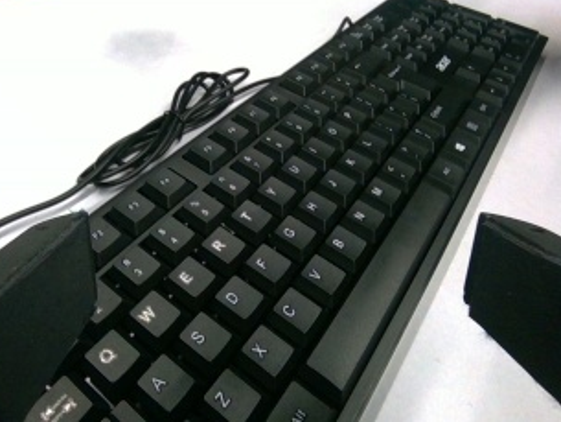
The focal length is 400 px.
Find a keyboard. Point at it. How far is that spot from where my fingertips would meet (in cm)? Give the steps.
Where the fingertips would meet: at (278, 227), depth ~ 11.4 cm
Keyboard: at (269, 242), depth ~ 16.9 cm
Ahead = object depth - fingertip depth = 16.9 - 11.4 = 5.5 cm
Right of the fingertips ~ 0.1 cm
Down from the fingertips ~ 1.0 cm
Distance = sqrt(ahead**2 + right**2 + down**2) = sqrt(5.5**2 + 0.1**2 + 1.0**2) = 5.6 cm
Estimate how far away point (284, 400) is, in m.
0.125
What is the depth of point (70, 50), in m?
0.298
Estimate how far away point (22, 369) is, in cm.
6.6
